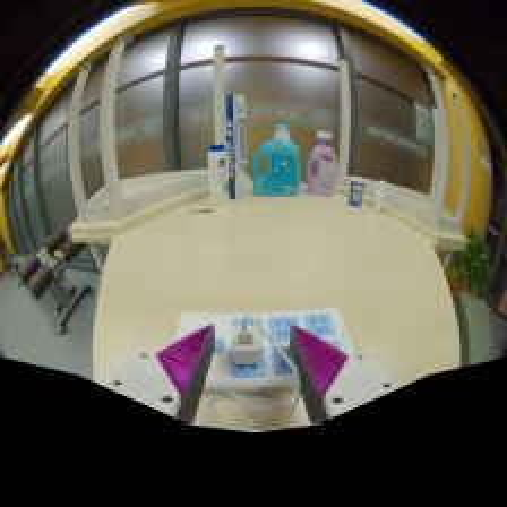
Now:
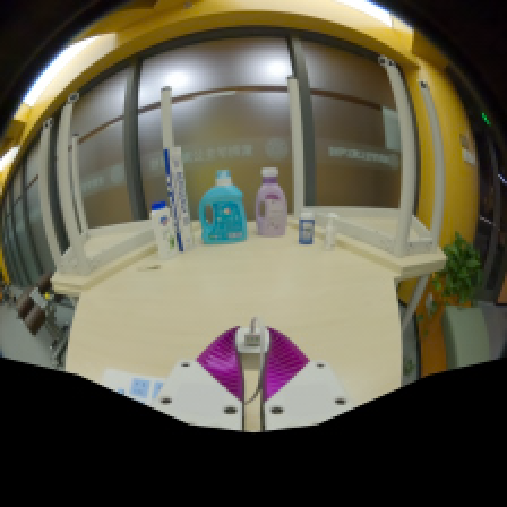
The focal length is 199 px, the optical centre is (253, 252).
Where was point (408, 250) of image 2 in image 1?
[440, 225]
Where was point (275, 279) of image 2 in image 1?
[341, 228]
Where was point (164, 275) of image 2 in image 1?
[218, 218]
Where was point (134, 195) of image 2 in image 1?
[170, 147]
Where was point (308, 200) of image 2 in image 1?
[350, 169]
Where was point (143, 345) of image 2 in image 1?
[221, 282]
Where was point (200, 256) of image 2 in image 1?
[256, 204]
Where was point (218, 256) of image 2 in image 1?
[275, 206]
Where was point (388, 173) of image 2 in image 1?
[416, 160]
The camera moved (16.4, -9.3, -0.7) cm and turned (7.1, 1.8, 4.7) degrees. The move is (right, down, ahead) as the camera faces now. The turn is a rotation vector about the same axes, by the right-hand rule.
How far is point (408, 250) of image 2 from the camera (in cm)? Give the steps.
Match in image 1: (440, 225)
Lens distortion: too large to triangulate
Depth by eye: about 51.9 cm
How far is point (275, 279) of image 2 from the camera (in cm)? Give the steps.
Match in image 1: (341, 228)
Lens distortion: too large to triangulate
Depth by eye: about 52.5 cm
